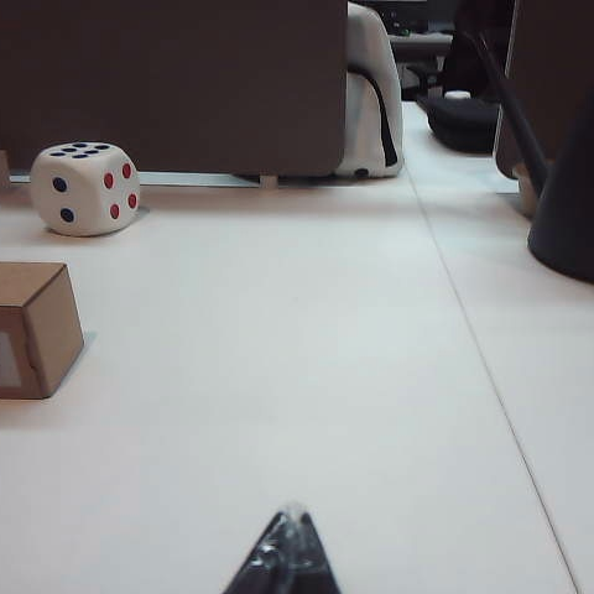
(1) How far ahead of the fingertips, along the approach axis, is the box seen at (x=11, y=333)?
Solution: about 21.1 centimeters
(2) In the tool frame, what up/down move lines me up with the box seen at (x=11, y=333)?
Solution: 11.5 centimeters down
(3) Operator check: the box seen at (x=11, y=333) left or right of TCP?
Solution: left
